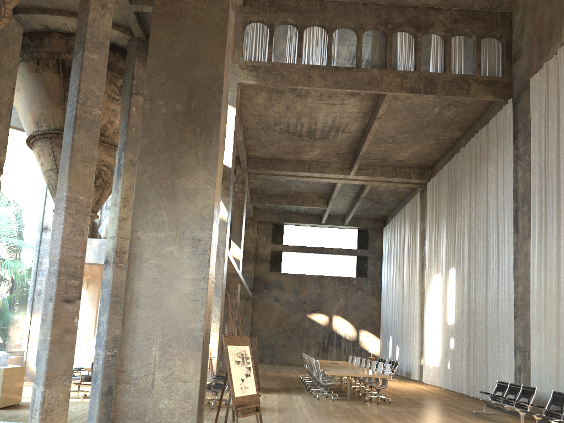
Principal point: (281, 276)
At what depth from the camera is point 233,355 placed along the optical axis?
636 centimetres

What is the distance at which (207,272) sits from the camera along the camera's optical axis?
6382 mm

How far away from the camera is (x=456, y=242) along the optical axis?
1731 cm

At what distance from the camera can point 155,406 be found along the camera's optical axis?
6157mm

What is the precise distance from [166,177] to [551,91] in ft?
33.0

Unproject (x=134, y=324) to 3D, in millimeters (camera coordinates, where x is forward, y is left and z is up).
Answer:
(6285, 1913, -613)

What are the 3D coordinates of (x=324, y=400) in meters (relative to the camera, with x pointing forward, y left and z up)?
(12.59, -1.11, -3.22)

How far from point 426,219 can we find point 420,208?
2.50ft

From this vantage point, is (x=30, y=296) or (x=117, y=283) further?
(x=30, y=296)

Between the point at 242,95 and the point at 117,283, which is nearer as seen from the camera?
the point at 117,283

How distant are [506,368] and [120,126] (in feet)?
37.0

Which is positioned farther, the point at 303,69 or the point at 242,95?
the point at 242,95

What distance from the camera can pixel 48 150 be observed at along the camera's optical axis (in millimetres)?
8683

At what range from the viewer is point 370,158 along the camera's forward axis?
20591 millimetres

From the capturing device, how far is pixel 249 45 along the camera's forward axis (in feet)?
47.5

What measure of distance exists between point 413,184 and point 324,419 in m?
15.2

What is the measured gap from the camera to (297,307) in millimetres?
29989

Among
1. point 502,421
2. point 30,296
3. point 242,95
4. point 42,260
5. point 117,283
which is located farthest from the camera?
point 30,296

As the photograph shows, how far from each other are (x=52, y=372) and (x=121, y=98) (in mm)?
4759

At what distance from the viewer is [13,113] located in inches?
409

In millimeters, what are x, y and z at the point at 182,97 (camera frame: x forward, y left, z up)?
(6685, 1373, 2482)

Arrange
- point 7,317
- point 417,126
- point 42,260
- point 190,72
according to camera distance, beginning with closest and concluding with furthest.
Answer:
point 190,72 → point 42,260 → point 417,126 → point 7,317

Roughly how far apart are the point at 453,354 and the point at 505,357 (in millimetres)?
3857
